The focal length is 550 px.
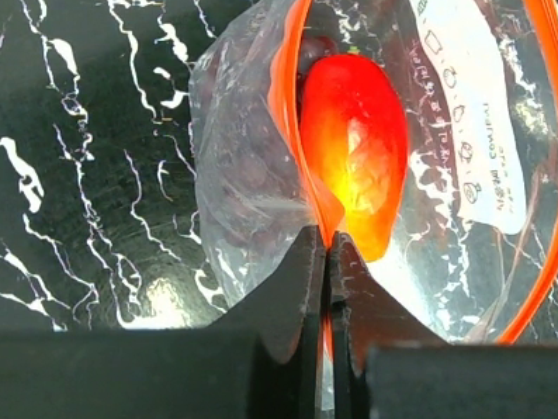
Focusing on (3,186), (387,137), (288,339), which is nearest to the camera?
(288,339)

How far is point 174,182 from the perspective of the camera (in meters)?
0.376

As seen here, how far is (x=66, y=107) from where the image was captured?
37.4 centimetres

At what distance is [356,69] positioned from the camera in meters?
0.264

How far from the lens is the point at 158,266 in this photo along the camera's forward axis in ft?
1.231

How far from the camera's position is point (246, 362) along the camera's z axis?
41 millimetres

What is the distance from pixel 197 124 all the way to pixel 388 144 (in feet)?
0.493

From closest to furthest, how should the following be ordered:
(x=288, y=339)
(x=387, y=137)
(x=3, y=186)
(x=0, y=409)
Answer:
(x=0, y=409) < (x=288, y=339) < (x=387, y=137) < (x=3, y=186)

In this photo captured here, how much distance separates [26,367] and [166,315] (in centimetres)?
34.9

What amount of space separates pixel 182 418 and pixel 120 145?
14.17 inches

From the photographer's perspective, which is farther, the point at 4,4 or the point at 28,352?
the point at 4,4

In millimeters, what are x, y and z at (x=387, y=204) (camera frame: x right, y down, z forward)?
(55, -3, 274)

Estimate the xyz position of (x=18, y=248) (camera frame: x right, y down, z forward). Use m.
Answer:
(-0.167, 0.024, 0.373)

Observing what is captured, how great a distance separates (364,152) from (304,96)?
0.044m

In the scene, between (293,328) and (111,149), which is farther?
(111,149)

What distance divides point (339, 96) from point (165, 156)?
0.152 meters

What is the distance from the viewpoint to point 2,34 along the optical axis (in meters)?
0.374

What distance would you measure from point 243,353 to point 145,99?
1.167ft

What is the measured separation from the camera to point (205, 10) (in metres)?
0.377

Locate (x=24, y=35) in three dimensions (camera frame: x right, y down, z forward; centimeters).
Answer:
(-16.8, -11.6, 37.4)

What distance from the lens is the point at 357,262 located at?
12.1cm

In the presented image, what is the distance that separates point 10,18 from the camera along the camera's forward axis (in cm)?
37.4

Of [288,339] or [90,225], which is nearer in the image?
[288,339]
